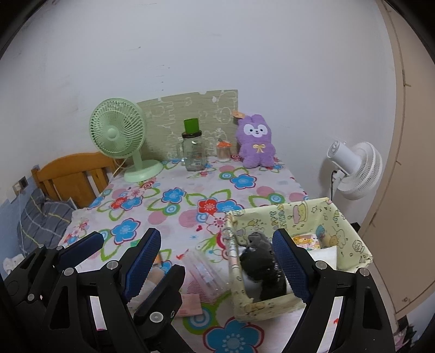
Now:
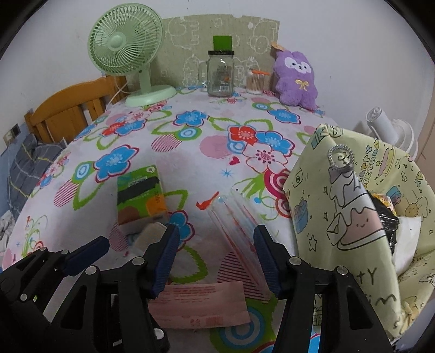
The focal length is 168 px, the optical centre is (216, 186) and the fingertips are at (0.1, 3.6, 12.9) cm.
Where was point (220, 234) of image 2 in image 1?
[187, 271]
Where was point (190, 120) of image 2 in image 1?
[173, 198]
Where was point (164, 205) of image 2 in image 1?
[159, 257]
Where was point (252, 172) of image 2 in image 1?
[209, 234]
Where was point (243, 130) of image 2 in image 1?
[208, 202]
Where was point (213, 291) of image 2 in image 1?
[183, 298]
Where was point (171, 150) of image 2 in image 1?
[160, 223]
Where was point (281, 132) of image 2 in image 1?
[236, 199]
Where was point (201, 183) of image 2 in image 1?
[178, 244]
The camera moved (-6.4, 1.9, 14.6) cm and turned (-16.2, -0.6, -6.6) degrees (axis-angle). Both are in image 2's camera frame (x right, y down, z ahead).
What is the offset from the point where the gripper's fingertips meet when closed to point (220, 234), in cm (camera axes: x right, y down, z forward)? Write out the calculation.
Same point in image 1: (187, 271)
Lens distortion: too large to triangulate
Estimated depth ≈ 15.8 cm
Right of the camera ≈ 0.4 cm
Down from the camera ≈ 4.7 cm
Offset = (right, down, depth) - fingertips = (0.4, 4.7, 15.8) - (0.1, 3.6, 12.9) = (0.3, 1.1, 2.9) cm
Between the fingers? no
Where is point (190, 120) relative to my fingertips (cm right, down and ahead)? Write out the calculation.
Same point in image 1: (173, 198)
Lens distortion: too large to triangulate
Estimated depth ≈ 31.9 cm
Right of the camera ≈ -5.1 cm
Down from the camera ≈ -13.2 cm
Offset = (right, down, depth) - fingertips = (-5.1, -13.2, 31.9) - (0.1, 3.6, 12.9) = (-5.2, -16.8, 19.0) cm
Between the fingers? no
